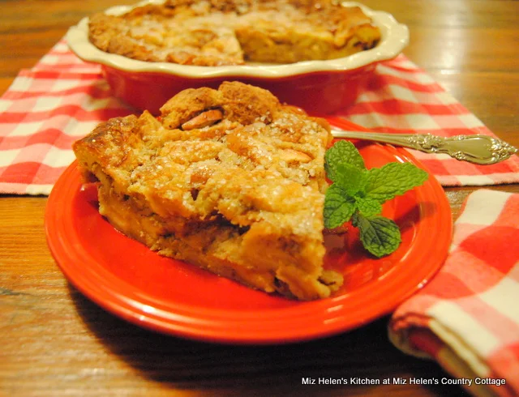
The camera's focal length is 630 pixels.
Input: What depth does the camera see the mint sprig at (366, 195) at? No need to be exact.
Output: Close to 30 cm.
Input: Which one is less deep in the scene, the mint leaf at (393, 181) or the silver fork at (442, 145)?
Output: Pretty sure it's the mint leaf.
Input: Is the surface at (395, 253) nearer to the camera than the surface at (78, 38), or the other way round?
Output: The surface at (395, 253) is in front.
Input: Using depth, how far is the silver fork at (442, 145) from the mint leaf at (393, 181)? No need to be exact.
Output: Around 6 cm.
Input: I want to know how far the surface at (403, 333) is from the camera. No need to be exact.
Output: Its depth is about 25 cm.
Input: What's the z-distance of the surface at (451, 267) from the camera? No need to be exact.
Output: I'd say 27 cm.
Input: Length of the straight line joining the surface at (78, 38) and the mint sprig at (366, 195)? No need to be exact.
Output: The distance is about 25 cm.
